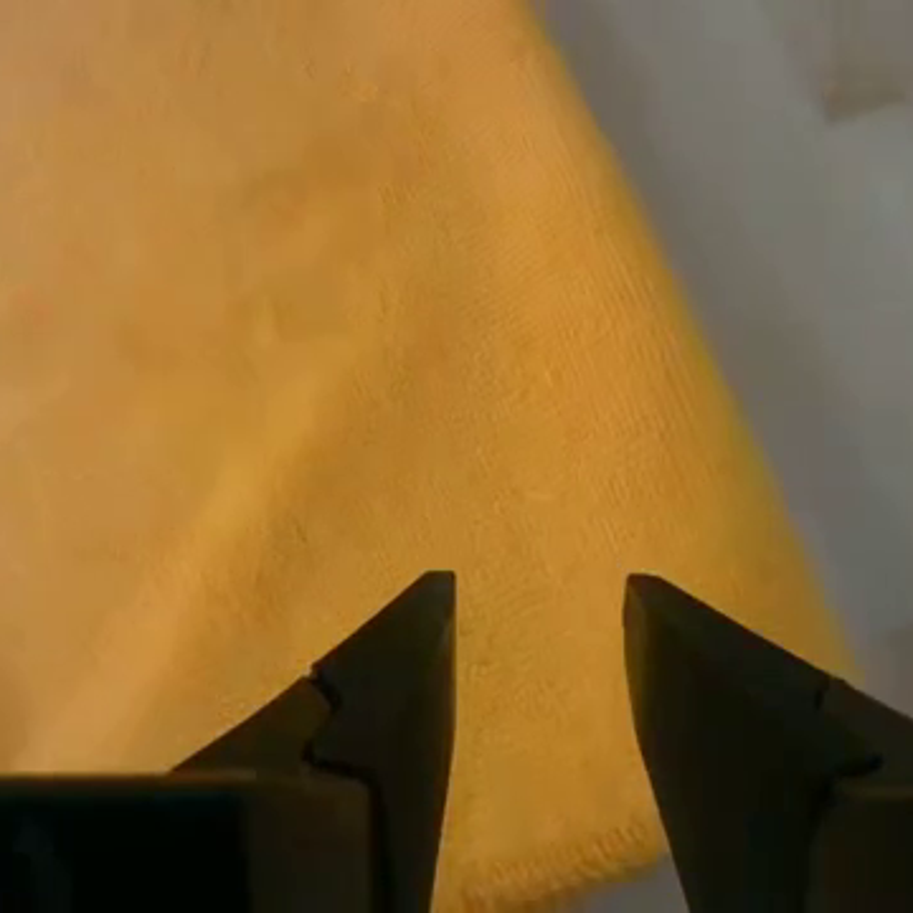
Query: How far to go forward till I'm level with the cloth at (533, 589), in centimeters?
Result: 3.1
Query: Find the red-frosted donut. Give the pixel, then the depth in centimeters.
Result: Not in frame.
